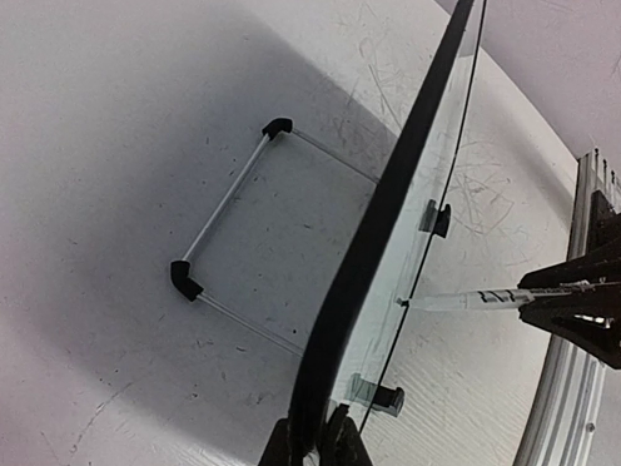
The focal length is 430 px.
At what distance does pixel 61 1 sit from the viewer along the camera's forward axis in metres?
0.277

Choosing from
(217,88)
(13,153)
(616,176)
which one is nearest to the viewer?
(13,153)

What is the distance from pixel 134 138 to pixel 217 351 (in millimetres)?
151

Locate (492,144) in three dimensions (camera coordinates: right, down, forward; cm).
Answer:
(22.2, -10.6, 48.0)

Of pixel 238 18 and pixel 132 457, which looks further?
pixel 238 18

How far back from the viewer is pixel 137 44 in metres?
0.297

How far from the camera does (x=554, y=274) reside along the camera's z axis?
189 mm

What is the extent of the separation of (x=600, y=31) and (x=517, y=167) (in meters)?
0.270

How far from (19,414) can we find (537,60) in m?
0.737

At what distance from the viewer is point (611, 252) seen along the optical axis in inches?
6.97

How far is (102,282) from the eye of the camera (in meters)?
0.227

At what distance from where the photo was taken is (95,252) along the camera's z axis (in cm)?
23.1

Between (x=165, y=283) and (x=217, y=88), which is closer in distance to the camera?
(x=165, y=283)

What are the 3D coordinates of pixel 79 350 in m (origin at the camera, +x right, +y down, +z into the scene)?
(-0.128, 0.066, 0.207)

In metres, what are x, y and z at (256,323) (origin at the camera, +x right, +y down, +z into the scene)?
(-0.034, 0.057, 0.263)

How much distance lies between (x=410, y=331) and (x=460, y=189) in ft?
0.559

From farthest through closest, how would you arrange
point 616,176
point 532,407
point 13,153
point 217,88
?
point 616,176 → point 532,407 → point 217,88 → point 13,153

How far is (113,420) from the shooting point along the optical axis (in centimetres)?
20.2

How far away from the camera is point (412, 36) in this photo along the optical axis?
491 mm

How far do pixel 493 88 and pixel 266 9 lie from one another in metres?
0.348

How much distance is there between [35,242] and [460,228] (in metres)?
0.351

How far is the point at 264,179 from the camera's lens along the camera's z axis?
1.006ft

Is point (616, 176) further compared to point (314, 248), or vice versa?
point (616, 176)
